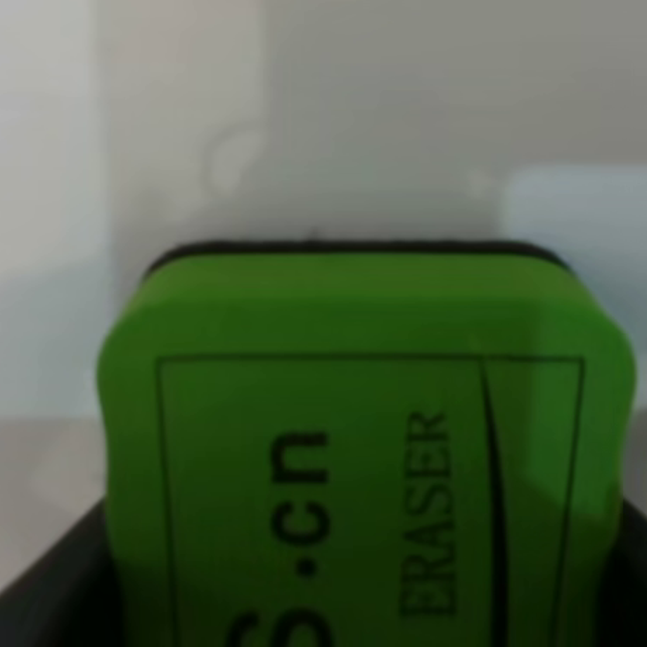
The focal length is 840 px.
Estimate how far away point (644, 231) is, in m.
0.102
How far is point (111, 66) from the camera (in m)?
0.095
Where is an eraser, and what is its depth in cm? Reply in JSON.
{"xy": [367, 438], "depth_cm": 9.1}
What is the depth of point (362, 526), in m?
0.094
